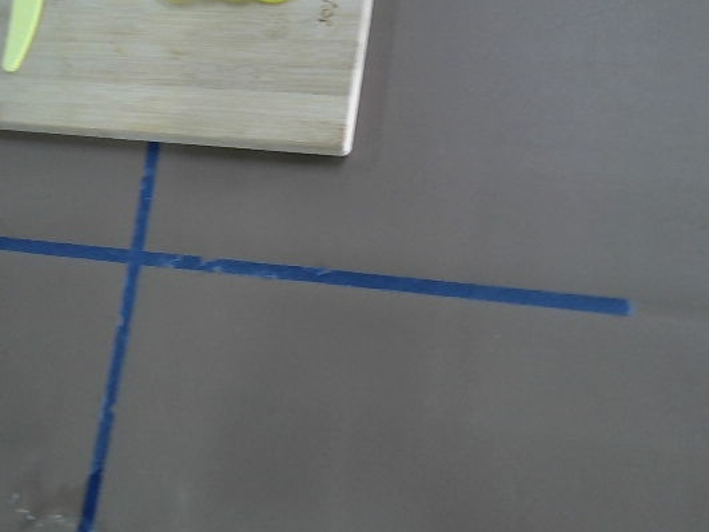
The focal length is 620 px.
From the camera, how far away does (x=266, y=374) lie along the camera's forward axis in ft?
1.329

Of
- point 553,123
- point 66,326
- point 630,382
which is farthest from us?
point 66,326

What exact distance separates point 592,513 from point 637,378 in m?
0.083

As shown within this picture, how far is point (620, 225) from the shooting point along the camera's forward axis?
1.272 ft

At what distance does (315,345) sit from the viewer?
15.88 inches

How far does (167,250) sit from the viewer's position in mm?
425

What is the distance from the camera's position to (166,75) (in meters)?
0.425

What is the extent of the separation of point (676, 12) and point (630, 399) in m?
0.247

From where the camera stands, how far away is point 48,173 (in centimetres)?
44.6

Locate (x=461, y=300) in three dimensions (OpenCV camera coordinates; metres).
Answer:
(0.068, 0.021, 0.395)

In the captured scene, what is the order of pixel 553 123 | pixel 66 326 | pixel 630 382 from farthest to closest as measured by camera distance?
1. pixel 66 326
2. pixel 553 123
3. pixel 630 382

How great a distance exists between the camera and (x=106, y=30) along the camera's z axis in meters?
0.436

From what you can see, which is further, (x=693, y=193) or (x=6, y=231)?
(x=6, y=231)

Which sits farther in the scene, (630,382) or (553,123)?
(553,123)

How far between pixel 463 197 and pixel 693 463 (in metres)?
0.204

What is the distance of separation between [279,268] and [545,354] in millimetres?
177

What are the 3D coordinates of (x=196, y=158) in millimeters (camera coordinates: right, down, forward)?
(-112, -76, 431)

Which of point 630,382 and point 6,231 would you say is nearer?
point 630,382

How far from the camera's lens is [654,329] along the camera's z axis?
1.239ft

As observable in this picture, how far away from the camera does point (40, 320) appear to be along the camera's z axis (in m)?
0.432

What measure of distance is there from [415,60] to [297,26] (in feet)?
0.278

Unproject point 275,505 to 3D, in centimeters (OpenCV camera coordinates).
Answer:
(-5.0, 15.1, 39.4)

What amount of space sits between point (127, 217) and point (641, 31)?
1.207ft
